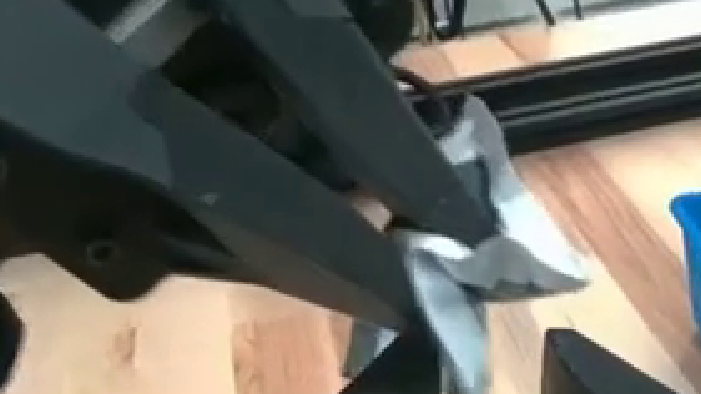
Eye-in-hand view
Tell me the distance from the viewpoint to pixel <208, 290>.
39.7 centimetres
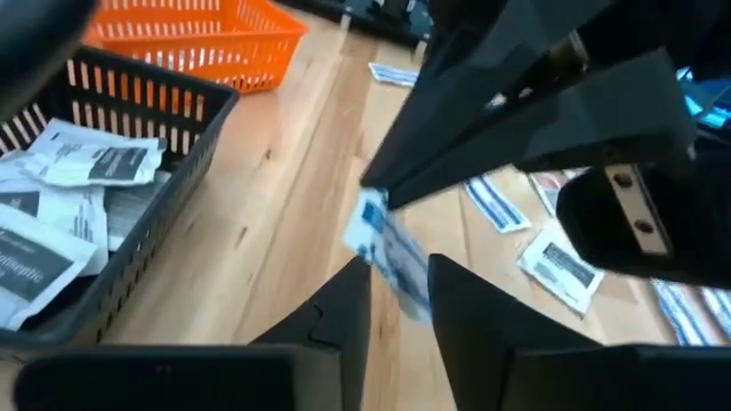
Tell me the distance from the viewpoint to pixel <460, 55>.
9.3 centimetres
